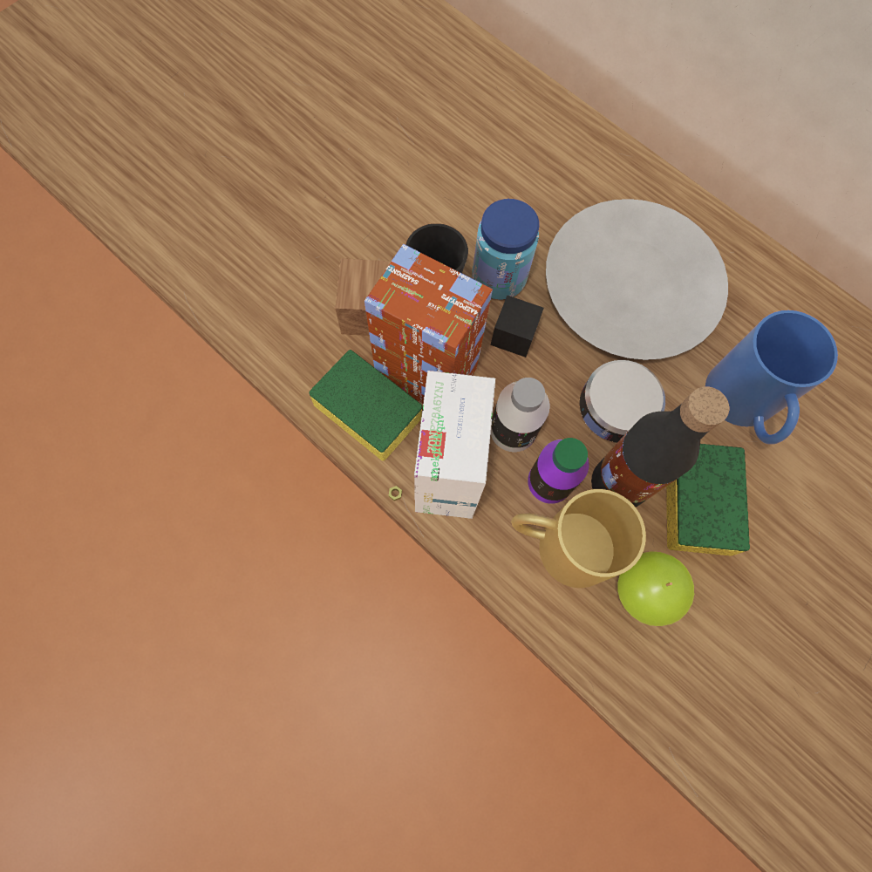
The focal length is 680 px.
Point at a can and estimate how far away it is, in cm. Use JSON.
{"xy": [619, 398], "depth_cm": 70.7}
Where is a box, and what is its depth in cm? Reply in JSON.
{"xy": [453, 444], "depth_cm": 56.6}
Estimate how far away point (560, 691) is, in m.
1.47
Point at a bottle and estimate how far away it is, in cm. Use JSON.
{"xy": [558, 470], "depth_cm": 62.5}
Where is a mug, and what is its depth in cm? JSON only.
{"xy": [786, 357], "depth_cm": 71.4}
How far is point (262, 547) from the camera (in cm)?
154.8
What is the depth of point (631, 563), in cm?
59.1
